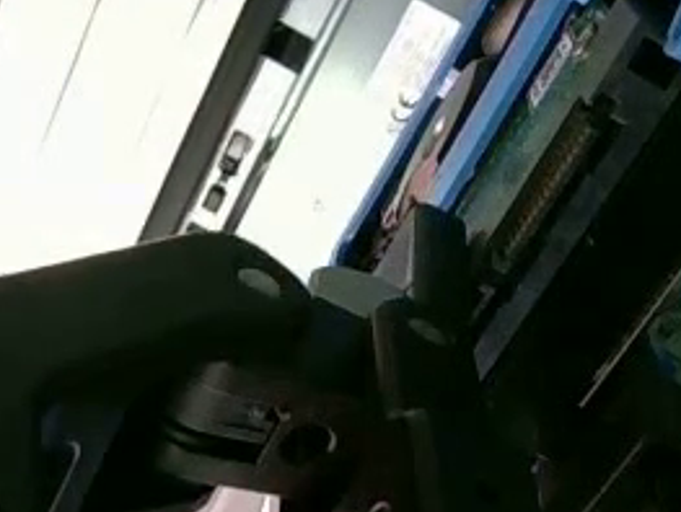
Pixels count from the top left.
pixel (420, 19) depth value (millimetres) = 300
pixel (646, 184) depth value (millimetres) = 127
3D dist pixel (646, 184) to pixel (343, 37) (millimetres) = 189
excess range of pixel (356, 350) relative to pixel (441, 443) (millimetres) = 22
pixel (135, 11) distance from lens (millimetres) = 473
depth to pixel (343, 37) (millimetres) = 305
